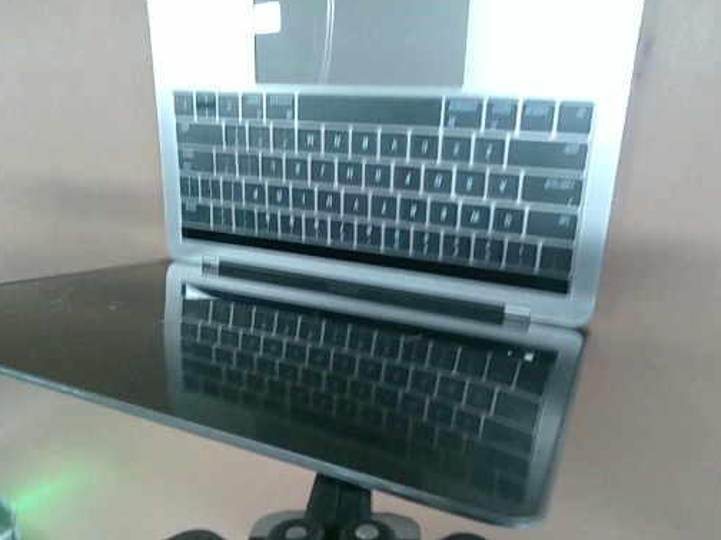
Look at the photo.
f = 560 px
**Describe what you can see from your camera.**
An open silver laptop with black keys appears upside down in your view, with its keyboard reflected in the dark, glossy screen. The background is a plain pinkish-brown surface, with a green glow at the lower left. Part of a black gripper shows at the bottom edge.

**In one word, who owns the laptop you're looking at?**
Unknown

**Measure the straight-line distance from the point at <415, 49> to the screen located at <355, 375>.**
18.9cm

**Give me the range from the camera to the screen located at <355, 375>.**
20.5cm

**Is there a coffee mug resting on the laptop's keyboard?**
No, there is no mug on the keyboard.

